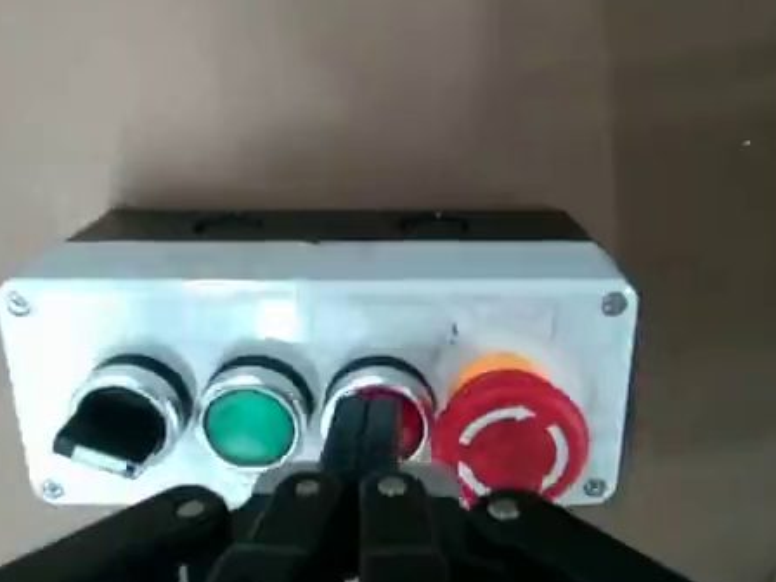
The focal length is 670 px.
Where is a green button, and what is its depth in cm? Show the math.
Location: (248, 423)
Edges: (205, 427), (295, 427)
Size in the image = 295 − 205 = 90 px
Real size ≈ 2.3 cm
Depth = focal length × real size ÷ size in the image = 670 × 2.3 ÷ 90 = 17.1 cm
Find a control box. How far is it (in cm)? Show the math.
Location: (186, 345)
Edges: (7, 357), (631, 360)
Size in the image = √((631 − 7)² + (360 − 357)²) = 624 px
Real size ≈ 16.9 cm
Depth = focal length × real size ÷ size in the image = 670 × 16.9 ÷ 624 = 18.1 cm
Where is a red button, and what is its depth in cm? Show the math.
Location: (510, 430)
Edges: (431, 438), (587, 431)
Size in the image = √((587 − 431)² + (438 − 431)²) = 156 px
Real size ≈ 3.8 cm
Depth = focal length × real size ÷ size in the image = 670 × 3.8 ÷ 156 = 16.3 cm
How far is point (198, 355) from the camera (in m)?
0.179
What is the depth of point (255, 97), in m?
0.226
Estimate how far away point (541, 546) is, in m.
0.094
